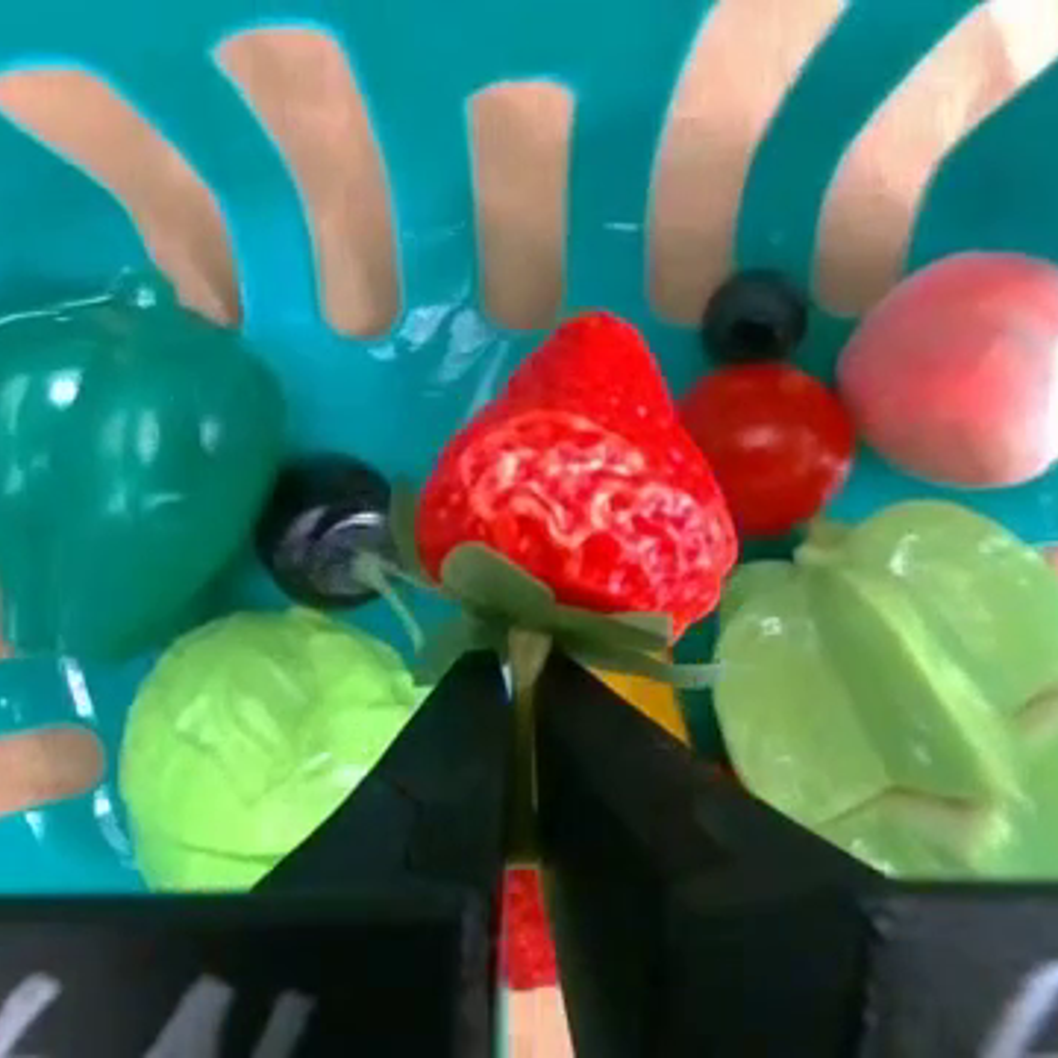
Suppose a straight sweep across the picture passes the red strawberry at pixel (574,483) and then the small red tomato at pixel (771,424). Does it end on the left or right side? Right
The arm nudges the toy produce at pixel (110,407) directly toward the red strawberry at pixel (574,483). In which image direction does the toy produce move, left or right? Right
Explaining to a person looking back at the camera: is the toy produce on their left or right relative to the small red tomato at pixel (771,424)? Right
